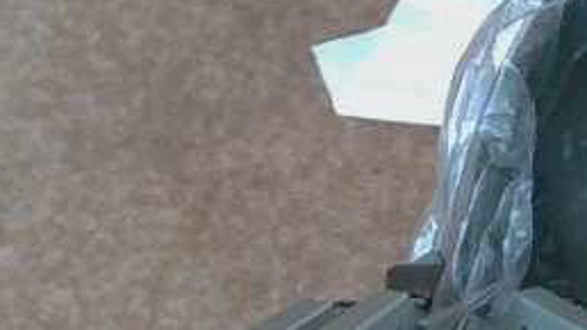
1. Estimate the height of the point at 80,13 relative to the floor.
Its height is 0.000 m.
